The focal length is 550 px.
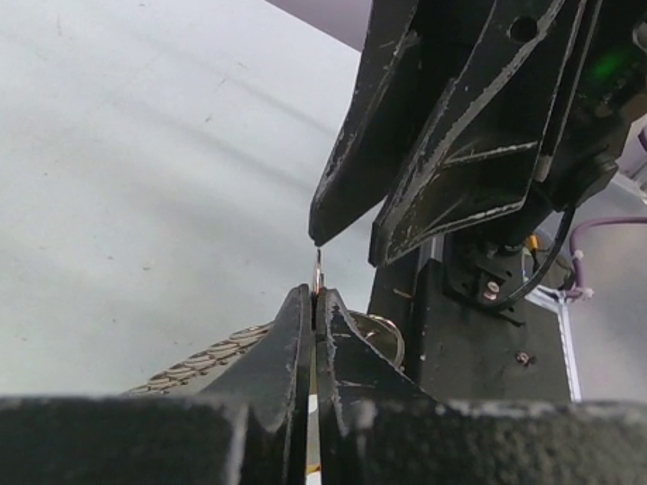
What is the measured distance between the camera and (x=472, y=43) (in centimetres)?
18.6

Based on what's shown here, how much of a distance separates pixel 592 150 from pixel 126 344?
12.48 inches

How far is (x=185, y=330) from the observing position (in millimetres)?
301

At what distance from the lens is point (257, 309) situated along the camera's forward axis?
332 mm

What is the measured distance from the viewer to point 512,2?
6.48 inches

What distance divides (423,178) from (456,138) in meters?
0.018

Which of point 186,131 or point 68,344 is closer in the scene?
point 68,344

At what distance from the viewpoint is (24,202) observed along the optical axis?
0.311 m

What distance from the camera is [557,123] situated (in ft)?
0.662

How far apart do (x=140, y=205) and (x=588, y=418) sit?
34.2cm

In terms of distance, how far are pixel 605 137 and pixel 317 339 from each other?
331 millimetres

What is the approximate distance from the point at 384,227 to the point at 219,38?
0.440 meters

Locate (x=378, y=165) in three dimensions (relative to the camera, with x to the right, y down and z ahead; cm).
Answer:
(1.8, -2.6, 18.5)

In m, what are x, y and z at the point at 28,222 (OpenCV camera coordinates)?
(-0.164, -0.011, 0.304)

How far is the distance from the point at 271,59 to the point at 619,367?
417mm

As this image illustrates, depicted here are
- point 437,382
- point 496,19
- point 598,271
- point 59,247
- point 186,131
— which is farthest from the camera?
point 598,271

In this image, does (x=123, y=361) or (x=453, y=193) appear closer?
(x=453, y=193)

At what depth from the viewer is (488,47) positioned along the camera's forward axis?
16.5cm

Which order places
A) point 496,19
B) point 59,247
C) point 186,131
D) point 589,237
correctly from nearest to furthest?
point 496,19, point 59,247, point 186,131, point 589,237

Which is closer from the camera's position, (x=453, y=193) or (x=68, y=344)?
(x=453, y=193)

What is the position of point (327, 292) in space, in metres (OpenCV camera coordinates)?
(0.001, 0.012, 0.137)

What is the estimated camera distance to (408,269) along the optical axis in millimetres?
436

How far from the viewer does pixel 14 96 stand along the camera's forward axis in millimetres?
364
